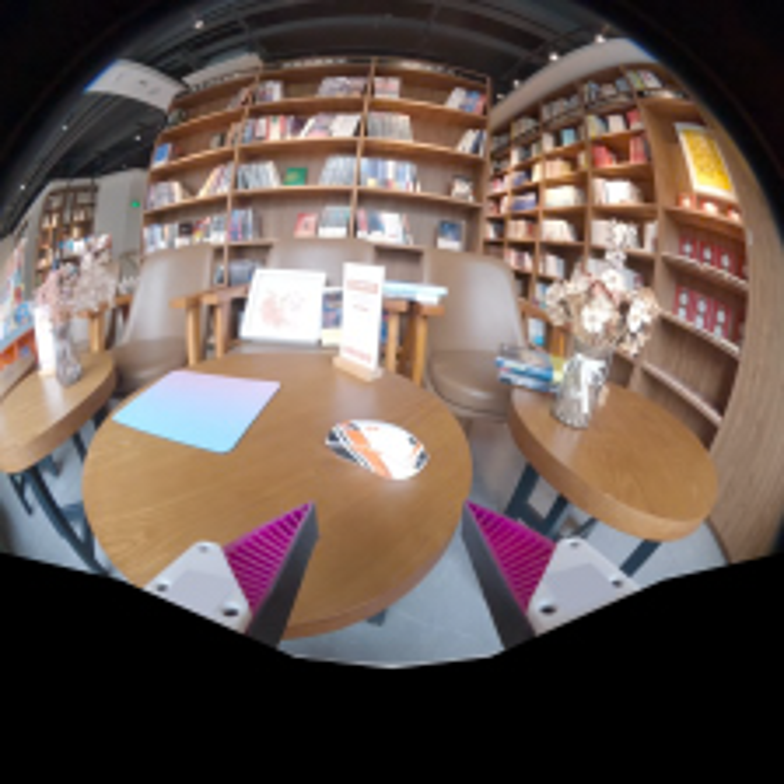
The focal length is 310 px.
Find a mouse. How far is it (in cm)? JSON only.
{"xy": [379, 446], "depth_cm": 35.5}
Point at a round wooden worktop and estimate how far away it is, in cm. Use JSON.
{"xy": [211, 509], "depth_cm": 25.2}
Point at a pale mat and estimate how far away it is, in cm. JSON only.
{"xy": [197, 411], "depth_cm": 40.1}
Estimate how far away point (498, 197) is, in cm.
345.8
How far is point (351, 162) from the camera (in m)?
1.54
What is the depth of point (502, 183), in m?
3.19
